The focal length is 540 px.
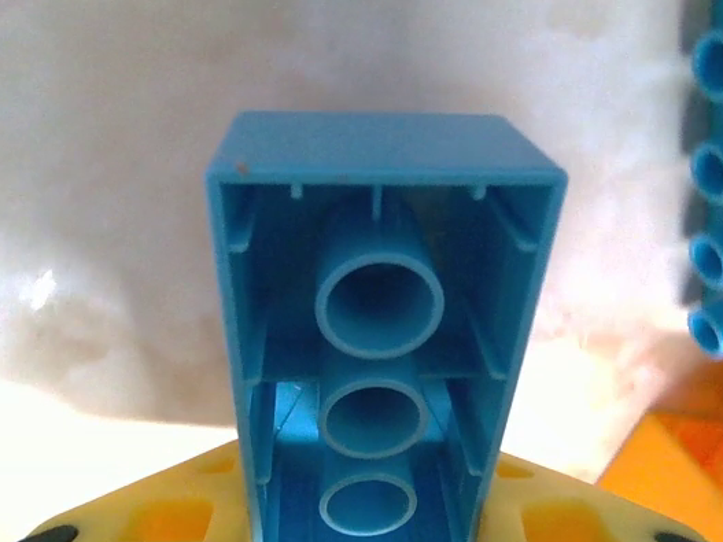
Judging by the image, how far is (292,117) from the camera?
0.062 m

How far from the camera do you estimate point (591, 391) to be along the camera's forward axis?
0.111m

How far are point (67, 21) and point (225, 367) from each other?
5.6 cm

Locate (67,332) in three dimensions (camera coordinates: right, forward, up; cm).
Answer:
(-4.7, 8.6, -1.0)

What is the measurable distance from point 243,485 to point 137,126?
0.051m

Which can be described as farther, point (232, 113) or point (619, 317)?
point (619, 317)

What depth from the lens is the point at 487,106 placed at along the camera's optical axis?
0.257 ft

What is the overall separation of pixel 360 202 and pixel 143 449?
69 millimetres

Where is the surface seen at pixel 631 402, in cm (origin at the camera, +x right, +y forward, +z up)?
(5.8, 11.4, -2.8)

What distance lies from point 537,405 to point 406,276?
63 mm

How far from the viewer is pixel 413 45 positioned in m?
0.073

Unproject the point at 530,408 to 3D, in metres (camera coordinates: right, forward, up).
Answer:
(0.035, 0.110, -0.028)

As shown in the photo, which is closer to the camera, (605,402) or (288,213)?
(288,213)

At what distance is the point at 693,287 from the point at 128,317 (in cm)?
10.1

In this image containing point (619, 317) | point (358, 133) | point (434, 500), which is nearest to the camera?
point (358, 133)

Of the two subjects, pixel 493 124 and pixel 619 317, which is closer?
pixel 493 124

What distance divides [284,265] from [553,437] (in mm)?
78

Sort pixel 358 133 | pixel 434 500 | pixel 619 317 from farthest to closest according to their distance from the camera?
1. pixel 619 317
2. pixel 434 500
3. pixel 358 133

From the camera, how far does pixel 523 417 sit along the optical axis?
11.1 centimetres

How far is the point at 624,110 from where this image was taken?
82mm

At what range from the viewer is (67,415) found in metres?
0.094

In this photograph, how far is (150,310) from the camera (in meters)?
0.086

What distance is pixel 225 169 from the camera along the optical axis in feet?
0.154
